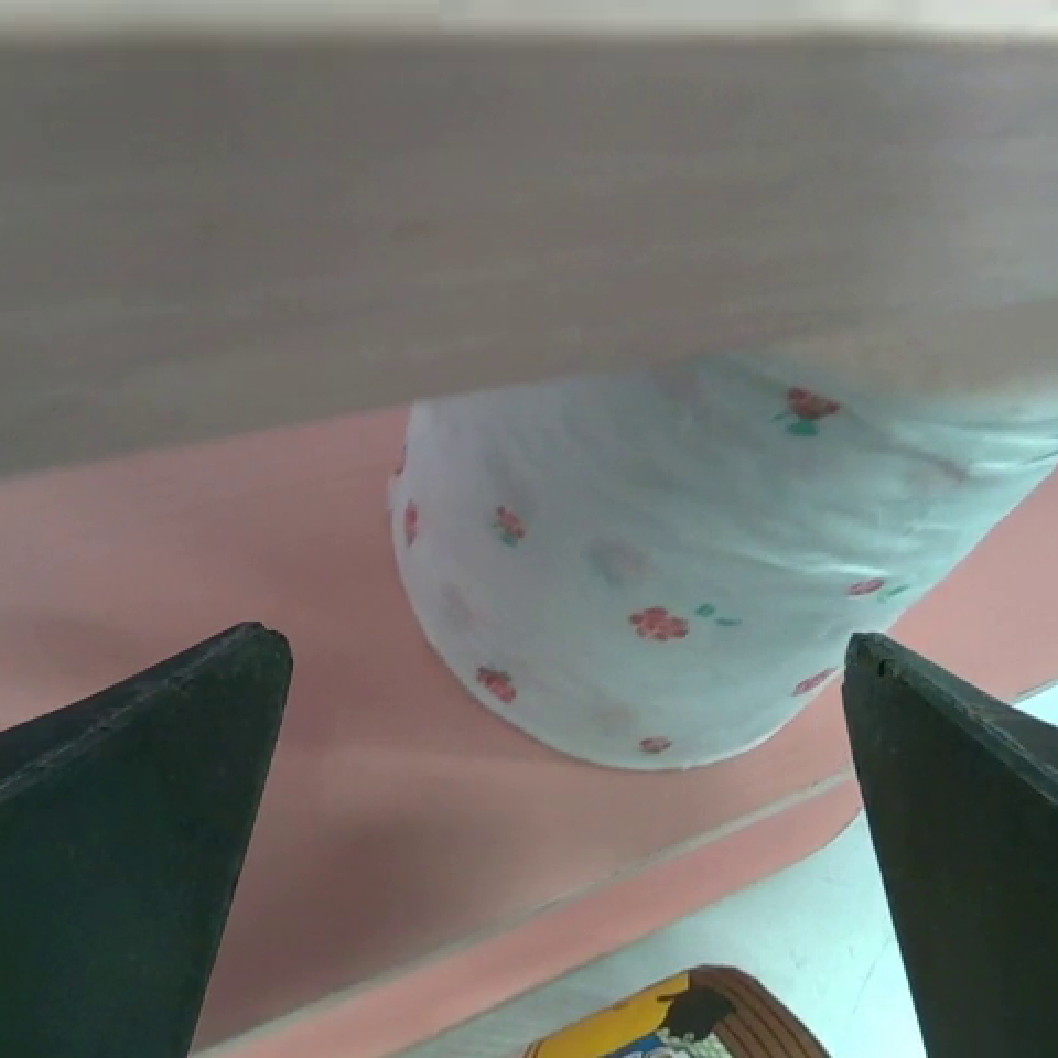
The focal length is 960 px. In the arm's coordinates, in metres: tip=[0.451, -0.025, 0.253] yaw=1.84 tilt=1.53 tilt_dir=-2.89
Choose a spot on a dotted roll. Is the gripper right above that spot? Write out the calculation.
Dotted roll: pixel (699, 578)
Where the gripper would land: (559, 649)
Error right in the image ≈ 0.015 m
Error up in the image ≈ 0.002 m
Image right, in the arm's axes = (cos(yaw), sin(yaw)) = (cos(1.84), sin(1.84)) = (-0.266, 0.964)
Image up, in the arm's axes = (-sin(yaw), cos(yaw)) = (-0.964, -0.266)
Move = error right * image right + error up * image up = 0.015 * (-0.266, 0.964) + 0.002 * (-0.964, -0.266) = (-0.006, 0.014) m
Goal = tip + move = (0.451, -0.025) + (-0.006, 0.014) = (0.445, -0.011) m
Distance to move = sqrt((-0.006)^2 + 0.014^2) = 0.015 m
Lined up (within 0.02 m)? 0.015 < 0.02, so yes
